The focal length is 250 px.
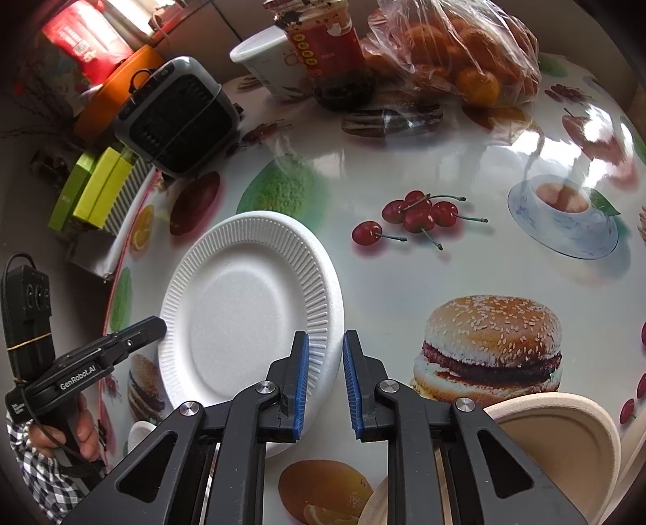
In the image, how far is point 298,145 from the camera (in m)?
0.205

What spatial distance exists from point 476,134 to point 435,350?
0.165m

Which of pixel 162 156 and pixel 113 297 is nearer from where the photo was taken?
pixel 162 156

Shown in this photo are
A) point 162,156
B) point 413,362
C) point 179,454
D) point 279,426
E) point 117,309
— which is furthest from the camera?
point 117,309

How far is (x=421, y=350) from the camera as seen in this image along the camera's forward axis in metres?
0.121

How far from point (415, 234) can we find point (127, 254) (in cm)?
36.2

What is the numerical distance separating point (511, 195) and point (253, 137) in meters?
0.253

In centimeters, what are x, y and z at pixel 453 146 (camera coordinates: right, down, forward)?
(9.8, -9.6, 15.0)

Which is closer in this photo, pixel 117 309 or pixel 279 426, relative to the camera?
pixel 279 426

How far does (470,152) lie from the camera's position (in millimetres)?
143

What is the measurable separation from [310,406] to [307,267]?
0.253 feet

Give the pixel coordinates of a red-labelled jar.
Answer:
(323,45)

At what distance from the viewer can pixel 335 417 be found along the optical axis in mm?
126

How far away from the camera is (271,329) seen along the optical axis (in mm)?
151

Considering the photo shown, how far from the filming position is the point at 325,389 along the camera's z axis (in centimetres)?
11.3

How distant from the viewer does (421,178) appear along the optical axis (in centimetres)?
15.2

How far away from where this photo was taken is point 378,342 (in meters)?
0.131

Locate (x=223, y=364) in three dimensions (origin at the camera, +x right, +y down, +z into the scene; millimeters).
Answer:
(-69, 63, 156)
